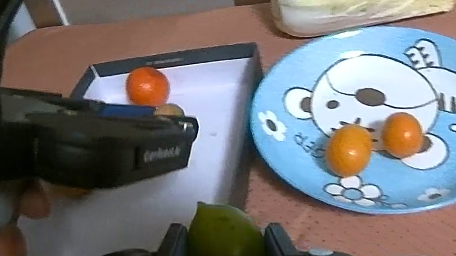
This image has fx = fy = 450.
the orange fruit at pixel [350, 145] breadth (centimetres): 3.2
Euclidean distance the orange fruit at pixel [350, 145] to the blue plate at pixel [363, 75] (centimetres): 11.1
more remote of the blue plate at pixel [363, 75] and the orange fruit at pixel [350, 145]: blue plate
